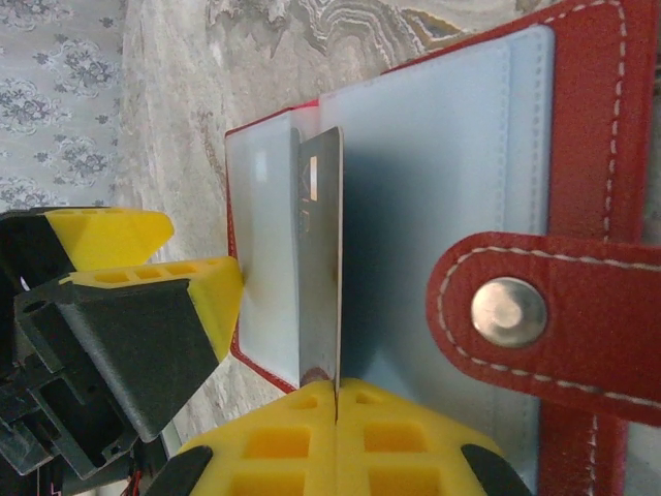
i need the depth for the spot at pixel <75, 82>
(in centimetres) 49.4 cm
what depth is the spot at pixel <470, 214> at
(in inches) 3.0 in
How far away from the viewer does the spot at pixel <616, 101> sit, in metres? 0.061 m
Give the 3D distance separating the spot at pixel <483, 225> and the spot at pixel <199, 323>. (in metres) 0.105 m
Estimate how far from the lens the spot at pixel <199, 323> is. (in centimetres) 14.1 cm
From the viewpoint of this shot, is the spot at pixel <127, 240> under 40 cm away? Yep
